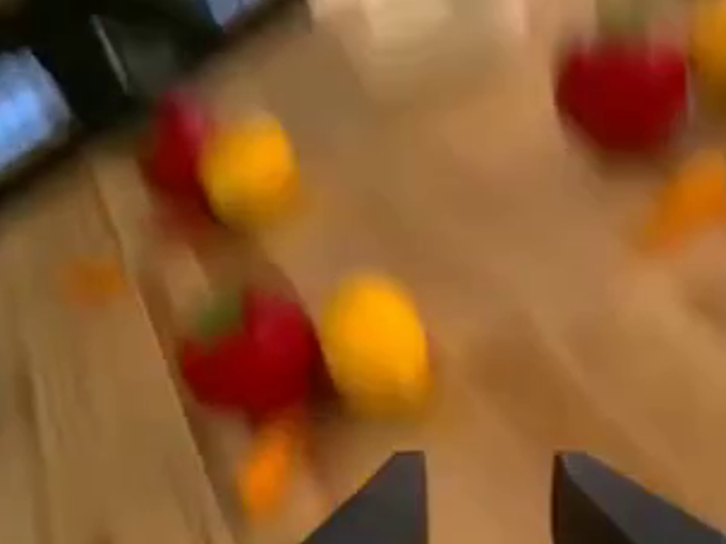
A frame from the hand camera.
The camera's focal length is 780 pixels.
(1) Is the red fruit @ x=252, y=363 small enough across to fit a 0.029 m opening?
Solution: No.
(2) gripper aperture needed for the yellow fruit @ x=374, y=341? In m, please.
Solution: 0.045 m wide.
